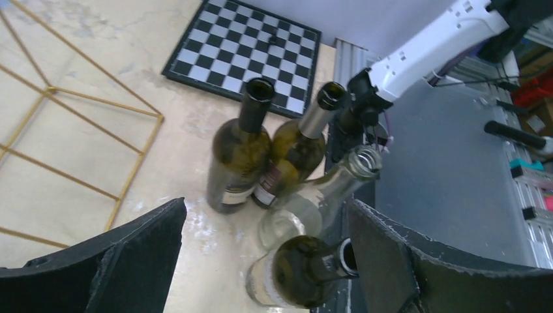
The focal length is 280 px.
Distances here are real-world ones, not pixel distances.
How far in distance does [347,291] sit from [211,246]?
0.794ft

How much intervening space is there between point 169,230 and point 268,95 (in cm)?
16.1

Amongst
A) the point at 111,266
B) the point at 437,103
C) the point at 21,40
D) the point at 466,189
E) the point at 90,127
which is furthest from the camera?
the point at 437,103

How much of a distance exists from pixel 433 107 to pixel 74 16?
2.913 ft

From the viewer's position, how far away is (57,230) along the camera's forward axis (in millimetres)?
408

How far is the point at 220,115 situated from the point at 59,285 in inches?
20.89

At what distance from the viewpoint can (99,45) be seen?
574 mm

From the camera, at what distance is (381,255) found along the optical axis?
98mm

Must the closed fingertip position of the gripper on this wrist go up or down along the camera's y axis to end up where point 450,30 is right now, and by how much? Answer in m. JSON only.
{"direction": "up", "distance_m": 0.211}

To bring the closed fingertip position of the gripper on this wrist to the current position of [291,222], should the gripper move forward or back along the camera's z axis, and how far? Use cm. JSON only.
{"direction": "forward", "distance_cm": 20.2}

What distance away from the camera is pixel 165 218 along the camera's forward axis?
0.398ft

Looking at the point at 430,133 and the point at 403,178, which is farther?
the point at 430,133

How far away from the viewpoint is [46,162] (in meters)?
0.447

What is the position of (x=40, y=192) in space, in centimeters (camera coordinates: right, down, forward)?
(-36.9, 5.1, 42.5)

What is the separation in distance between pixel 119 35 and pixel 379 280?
0.703 m

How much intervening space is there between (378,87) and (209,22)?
0.429m

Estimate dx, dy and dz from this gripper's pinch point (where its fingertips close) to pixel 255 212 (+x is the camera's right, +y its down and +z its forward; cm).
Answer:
(-3.7, 7.2, 35.5)

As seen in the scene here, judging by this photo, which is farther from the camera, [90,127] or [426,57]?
[90,127]

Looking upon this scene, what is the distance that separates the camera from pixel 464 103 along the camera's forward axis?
807 mm

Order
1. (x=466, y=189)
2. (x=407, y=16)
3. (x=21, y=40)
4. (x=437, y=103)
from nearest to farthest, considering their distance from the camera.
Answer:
(x=21, y=40)
(x=466, y=189)
(x=407, y=16)
(x=437, y=103)

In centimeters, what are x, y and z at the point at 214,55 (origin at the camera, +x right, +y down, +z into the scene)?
(-14.6, -23.0, 61.8)

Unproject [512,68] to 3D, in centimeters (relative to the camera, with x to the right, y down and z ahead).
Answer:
(75.5, -29.6, 90.3)

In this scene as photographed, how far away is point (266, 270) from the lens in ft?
1.029

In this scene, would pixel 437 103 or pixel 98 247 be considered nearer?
pixel 98 247

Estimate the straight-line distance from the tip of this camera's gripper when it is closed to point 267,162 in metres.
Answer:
0.209

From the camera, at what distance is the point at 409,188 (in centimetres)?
61.1

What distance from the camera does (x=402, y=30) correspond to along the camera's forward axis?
73.7 centimetres
